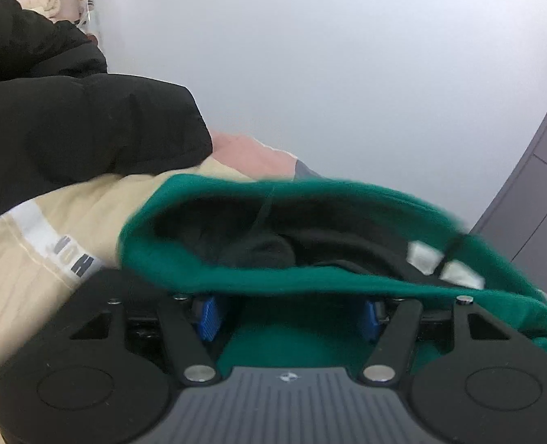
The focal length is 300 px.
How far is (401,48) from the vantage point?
1145 millimetres

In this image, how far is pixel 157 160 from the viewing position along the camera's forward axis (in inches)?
14.11

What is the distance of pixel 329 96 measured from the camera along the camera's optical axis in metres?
1.319

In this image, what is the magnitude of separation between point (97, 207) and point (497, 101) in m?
1.745

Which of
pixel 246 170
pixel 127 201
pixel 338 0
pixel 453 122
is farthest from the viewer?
pixel 453 122

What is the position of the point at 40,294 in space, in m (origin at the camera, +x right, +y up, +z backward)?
(-0.183, -0.057, -0.179)

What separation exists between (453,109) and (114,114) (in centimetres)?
151.5

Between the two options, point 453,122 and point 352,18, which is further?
point 453,122

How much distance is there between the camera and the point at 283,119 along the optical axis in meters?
1.408

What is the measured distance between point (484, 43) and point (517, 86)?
0.317 metres

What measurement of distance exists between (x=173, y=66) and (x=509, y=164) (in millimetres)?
1926

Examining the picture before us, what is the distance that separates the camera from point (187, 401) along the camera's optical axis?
0.055 m

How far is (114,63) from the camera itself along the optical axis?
1.295 metres

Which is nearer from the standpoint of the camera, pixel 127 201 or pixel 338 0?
pixel 127 201

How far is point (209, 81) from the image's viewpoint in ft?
4.369

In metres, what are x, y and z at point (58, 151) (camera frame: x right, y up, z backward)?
(-0.223, 0.071, -0.249)

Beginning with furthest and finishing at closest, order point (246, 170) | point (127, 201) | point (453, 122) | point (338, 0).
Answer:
point (453, 122)
point (338, 0)
point (246, 170)
point (127, 201)

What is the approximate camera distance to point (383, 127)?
1.367 m

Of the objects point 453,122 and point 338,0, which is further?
point 453,122

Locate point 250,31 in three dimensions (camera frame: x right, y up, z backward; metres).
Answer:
(-0.117, 0.869, -1.186)

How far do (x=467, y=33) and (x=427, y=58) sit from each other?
0.280 meters

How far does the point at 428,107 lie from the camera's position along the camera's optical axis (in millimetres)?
1277

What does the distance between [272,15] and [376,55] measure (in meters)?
0.510
